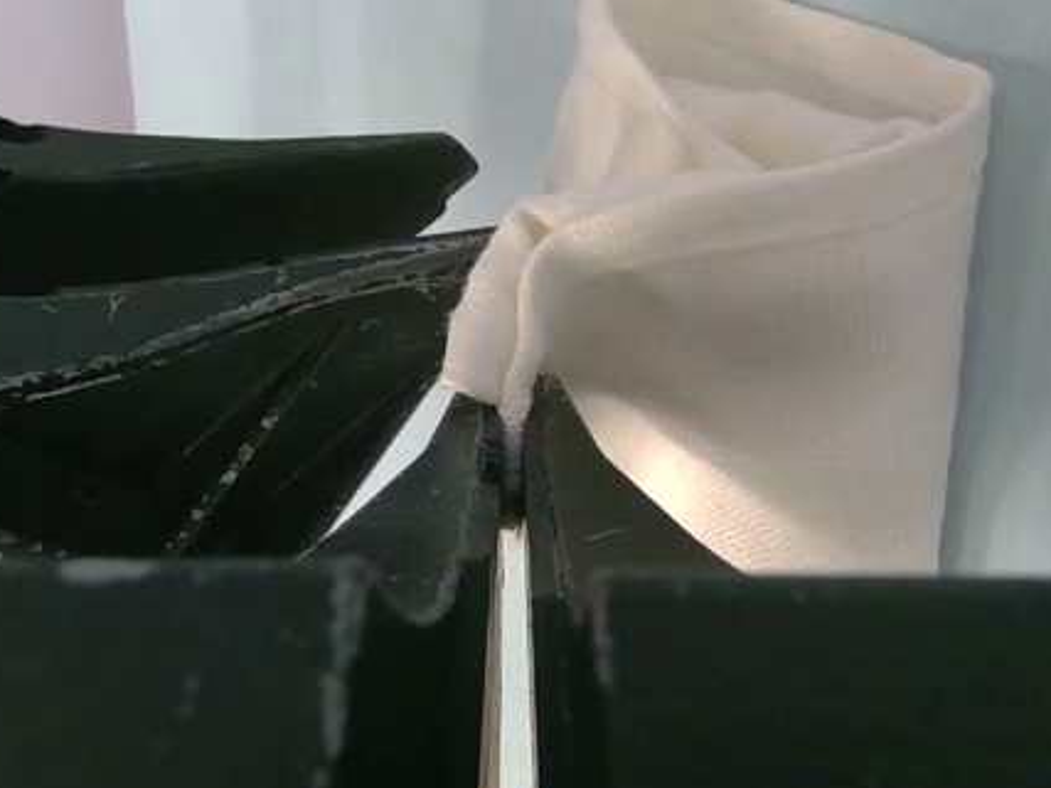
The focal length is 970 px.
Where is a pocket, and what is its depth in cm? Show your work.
Pixel: (786, 299)
Opposite edges: (520, 204), (960, 347)
Size in pixels = √((960 - 520)² + (347 - 204)²) = 463 px
Physical size ≈ 6.6 cm
Distance from the camera = focal length · physical size / size in pixels = 970 · 6.6 / 463 = 13.8 cm
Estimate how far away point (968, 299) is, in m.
0.141
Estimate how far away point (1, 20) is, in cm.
55.5
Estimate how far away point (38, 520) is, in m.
0.138
